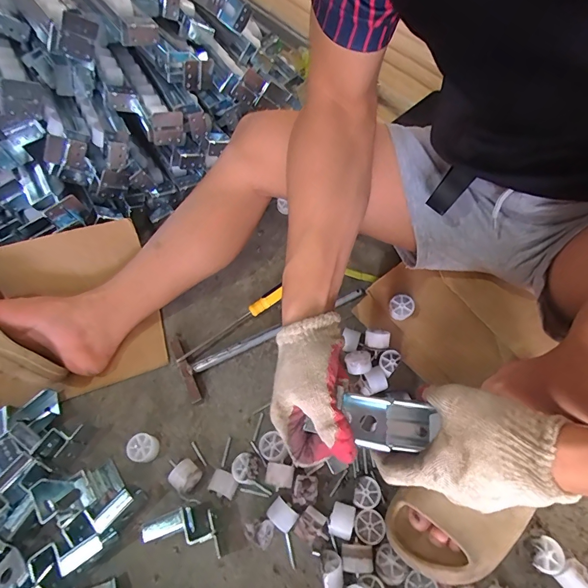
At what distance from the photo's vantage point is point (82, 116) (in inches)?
24.17

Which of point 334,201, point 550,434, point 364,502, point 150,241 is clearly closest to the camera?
point 550,434

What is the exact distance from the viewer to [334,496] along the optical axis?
1.536ft

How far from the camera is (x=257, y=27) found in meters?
0.719

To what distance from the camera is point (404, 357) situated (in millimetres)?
541

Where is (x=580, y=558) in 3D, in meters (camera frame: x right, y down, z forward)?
(0.320, 0.295, 0.420)

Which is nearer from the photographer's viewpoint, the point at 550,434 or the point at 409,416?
the point at 550,434

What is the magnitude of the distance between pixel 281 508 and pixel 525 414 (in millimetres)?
311

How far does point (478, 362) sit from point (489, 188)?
23.5cm

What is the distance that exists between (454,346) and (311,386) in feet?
1.014

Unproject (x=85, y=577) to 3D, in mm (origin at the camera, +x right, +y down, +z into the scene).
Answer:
(-245, 334, 443)

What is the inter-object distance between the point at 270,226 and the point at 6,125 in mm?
421

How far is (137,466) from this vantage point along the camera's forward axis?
1.666 ft

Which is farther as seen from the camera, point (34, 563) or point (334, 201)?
point (34, 563)

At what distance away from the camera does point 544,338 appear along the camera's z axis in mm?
501

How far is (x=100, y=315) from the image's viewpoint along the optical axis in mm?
559

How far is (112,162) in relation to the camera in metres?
0.569

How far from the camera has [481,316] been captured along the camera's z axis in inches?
21.25

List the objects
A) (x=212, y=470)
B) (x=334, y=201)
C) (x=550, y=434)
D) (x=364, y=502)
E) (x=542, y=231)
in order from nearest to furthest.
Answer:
1. (x=550, y=434)
2. (x=334, y=201)
3. (x=542, y=231)
4. (x=364, y=502)
5. (x=212, y=470)

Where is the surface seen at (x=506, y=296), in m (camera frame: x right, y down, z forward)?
(0.305, 0.004, 0.540)

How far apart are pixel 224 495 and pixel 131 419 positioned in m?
0.180

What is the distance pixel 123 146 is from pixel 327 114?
14.15 inches
